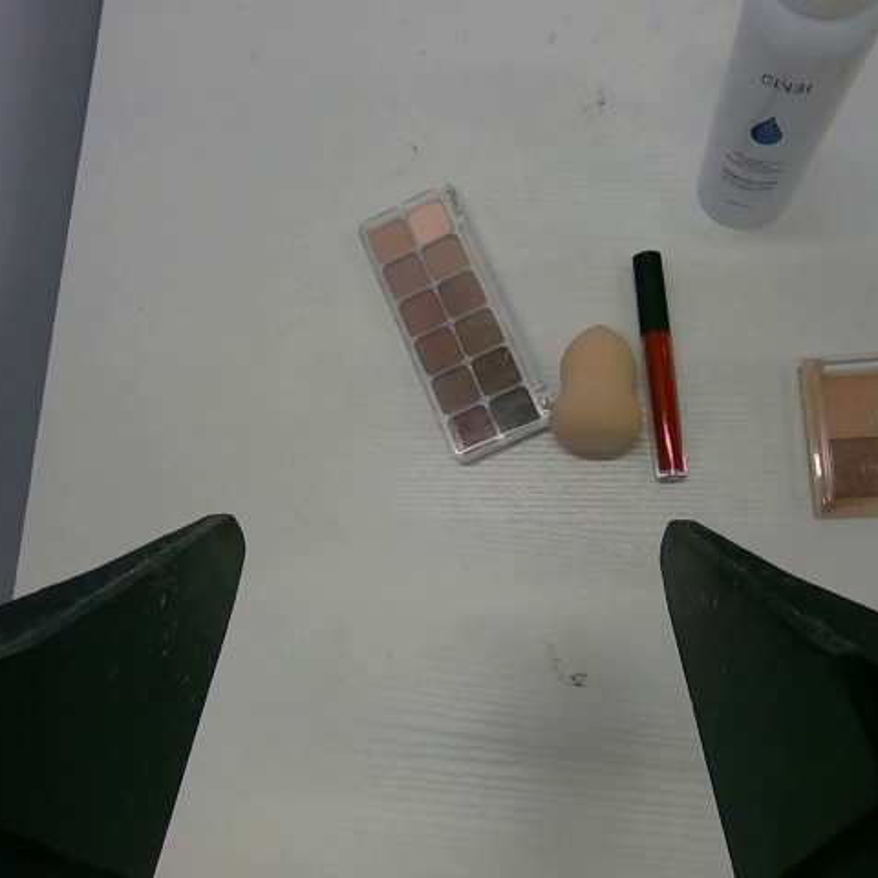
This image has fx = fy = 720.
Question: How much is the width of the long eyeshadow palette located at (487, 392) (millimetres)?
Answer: about 51 mm

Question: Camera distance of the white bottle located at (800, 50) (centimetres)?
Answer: about 21.4 cm

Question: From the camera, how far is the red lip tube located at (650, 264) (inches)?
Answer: about 12.6 in

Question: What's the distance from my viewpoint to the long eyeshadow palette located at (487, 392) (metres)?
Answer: about 0.330 m

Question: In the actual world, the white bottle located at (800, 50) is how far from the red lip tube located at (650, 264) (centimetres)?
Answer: about 11.4 cm

